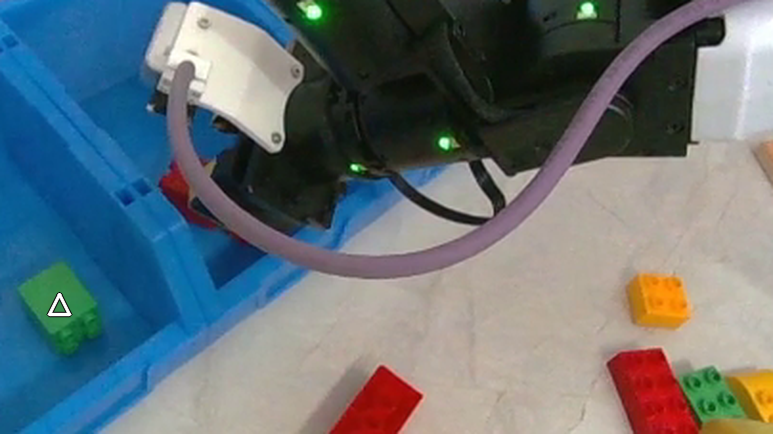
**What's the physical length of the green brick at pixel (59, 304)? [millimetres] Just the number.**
51

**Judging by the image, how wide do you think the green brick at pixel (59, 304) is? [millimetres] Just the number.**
34

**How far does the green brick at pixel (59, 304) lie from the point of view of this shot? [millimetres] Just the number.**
440

